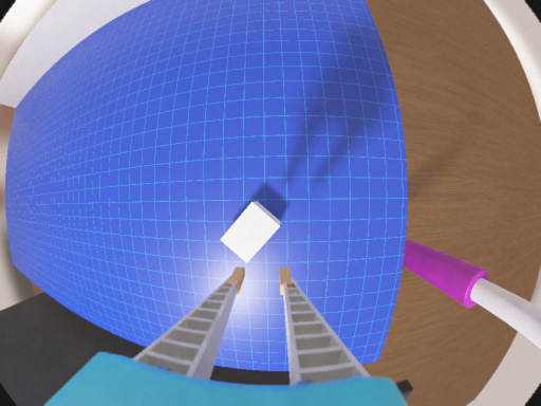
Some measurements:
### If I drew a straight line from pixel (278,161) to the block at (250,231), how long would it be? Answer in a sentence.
The segment joining pixel (278,161) and the block at (250,231) has a length of 4.0 in.

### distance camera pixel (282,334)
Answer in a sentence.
From the lens, pixel (282,334) is about 11.2 in away.

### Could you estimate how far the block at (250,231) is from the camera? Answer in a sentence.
The distance between the lens and the block at (250,231) is 9.4 in.

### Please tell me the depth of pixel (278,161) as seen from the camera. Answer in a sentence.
Pixel (278,161) has a depth from the camera of 10.7 in.

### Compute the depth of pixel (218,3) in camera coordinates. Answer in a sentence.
Pixel (218,3) has a depth from the camera of 10.4 in.

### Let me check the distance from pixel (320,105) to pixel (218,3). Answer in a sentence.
Between pixel (320,105) and pixel (218,3), the distance is 13.0 in.

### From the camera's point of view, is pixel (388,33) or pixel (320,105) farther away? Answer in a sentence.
Given pixel (320,105) and pixel (388,33), the farther one from the lens is pixel (388,33).

